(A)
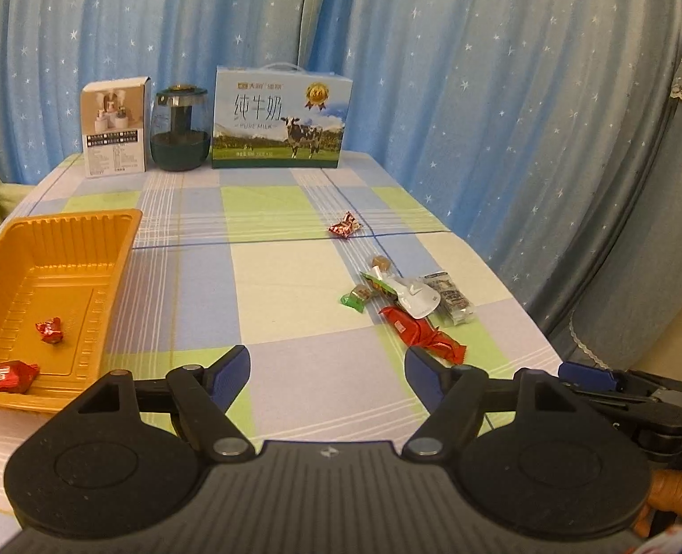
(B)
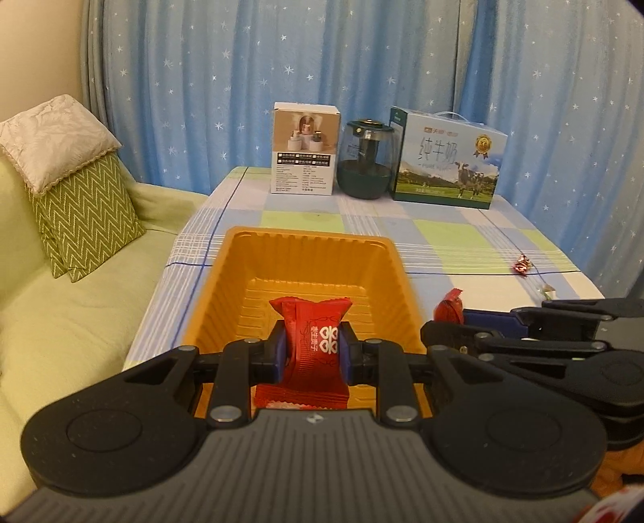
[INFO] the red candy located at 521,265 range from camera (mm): 455
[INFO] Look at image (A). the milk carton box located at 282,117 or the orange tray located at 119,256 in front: orange tray
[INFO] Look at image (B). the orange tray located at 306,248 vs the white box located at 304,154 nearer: orange tray
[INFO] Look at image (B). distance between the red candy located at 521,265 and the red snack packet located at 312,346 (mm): 498
